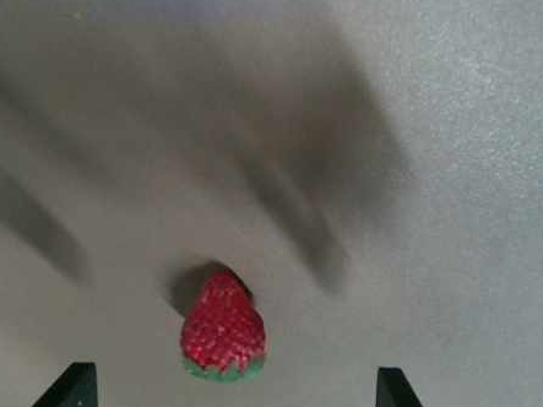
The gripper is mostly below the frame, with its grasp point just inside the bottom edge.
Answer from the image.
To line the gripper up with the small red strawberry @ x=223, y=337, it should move 0.4 cm left and 2.1 cm up.
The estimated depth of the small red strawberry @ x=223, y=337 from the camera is 16.0 cm.
